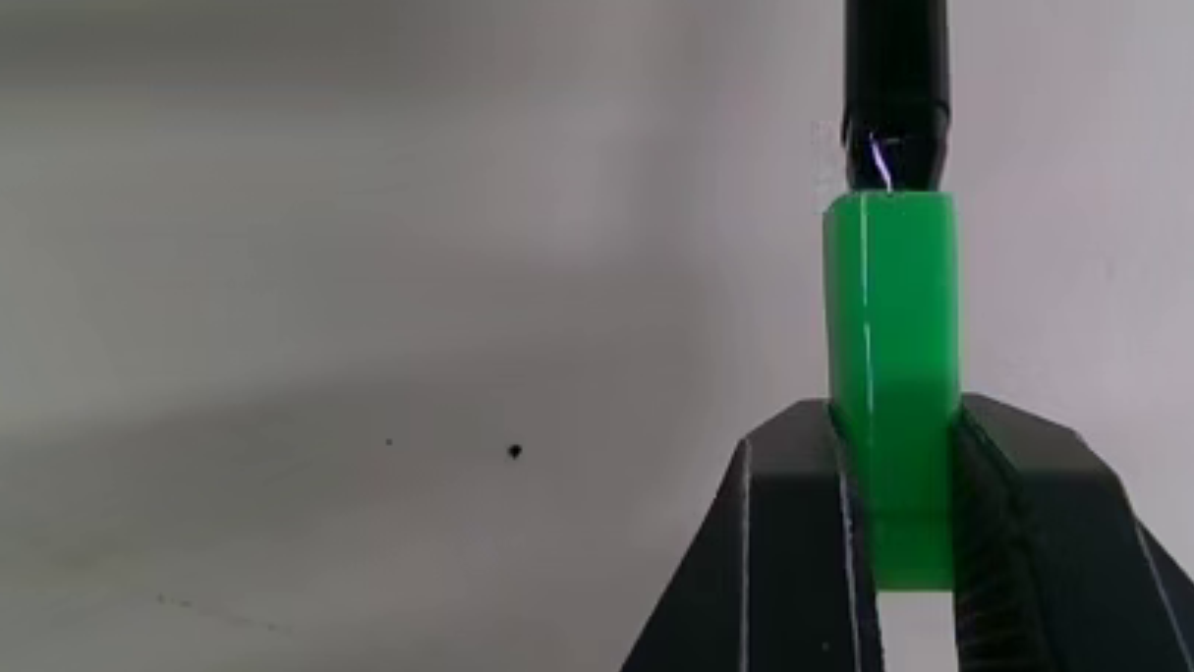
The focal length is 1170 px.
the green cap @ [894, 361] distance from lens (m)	0.098
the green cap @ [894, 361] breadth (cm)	1.1
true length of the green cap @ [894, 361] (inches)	1.3
